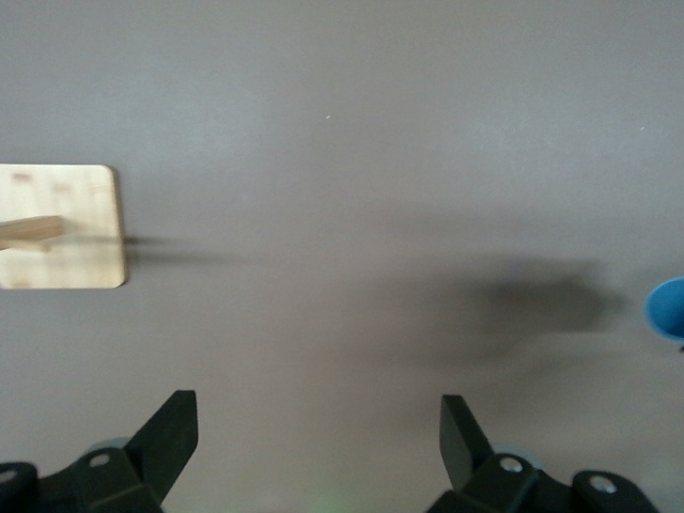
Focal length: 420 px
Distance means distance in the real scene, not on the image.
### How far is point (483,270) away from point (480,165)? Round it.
Going straight from point (483,270) to point (480,165) covers 15 cm.

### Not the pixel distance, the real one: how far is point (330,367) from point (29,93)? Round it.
In the real scene, point (330,367) and point (29,93) are separated by 52 cm, point to point.

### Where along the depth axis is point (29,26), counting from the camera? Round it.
Relative to the camera, point (29,26) sits at a depth of 49 cm.

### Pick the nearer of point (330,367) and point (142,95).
Of point (330,367) and point (142,95), the one in front from the camera's view is point (142,95).

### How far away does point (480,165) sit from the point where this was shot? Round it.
The z-distance from the camera to point (480,165) is 56 cm.

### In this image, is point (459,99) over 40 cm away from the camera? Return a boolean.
True

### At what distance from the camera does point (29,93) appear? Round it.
Point (29,93) appears at a camera distance of 50 cm.

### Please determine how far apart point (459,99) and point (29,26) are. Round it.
From point (459,99) to point (29,26) it is 53 cm.

